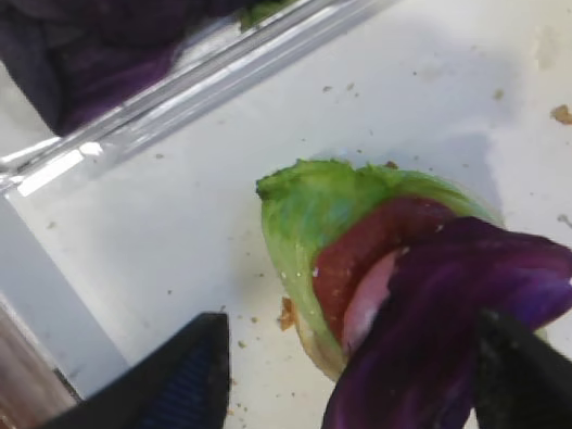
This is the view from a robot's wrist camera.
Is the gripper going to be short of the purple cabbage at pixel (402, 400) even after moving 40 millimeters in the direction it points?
No
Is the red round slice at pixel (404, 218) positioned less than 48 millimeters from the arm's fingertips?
No
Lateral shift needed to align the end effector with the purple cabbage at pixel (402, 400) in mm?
15 right
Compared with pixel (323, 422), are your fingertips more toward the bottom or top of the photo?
Top
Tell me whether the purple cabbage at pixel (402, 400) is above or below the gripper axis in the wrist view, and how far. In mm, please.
32 down
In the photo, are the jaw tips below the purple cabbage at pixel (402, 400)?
No
